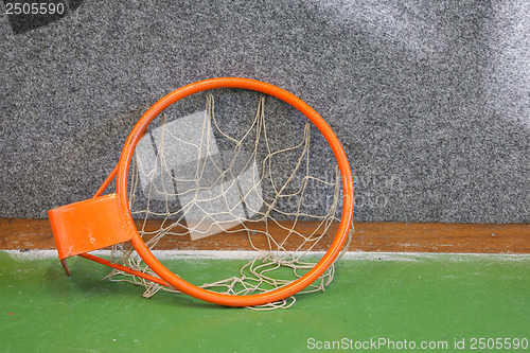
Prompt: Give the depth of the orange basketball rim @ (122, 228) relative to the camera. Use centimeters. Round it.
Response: From the viewpoint of this photo, the orange basketball rim @ (122, 228) is 137 cm away.

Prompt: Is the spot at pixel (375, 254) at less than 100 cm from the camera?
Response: no

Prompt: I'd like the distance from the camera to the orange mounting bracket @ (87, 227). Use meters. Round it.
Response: The distance from the camera to the orange mounting bracket @ (87, 227) is 1.36 m.

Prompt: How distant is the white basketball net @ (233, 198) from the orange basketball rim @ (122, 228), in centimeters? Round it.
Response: The Euclidean distance from the orange basketball rim @ (122, 228) to the white basketball net @ (233, 198) measures 32 cm.

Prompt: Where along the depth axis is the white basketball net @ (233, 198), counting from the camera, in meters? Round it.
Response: The distance from the camera to the white basketball net @ (233, 198) is 1.60 m.

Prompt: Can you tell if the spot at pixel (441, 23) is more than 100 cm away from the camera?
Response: yes

